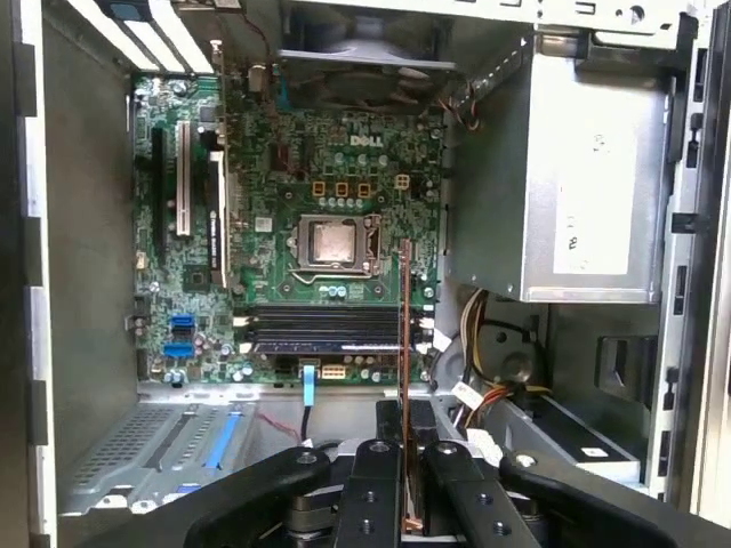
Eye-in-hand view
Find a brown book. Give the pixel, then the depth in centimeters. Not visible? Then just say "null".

null

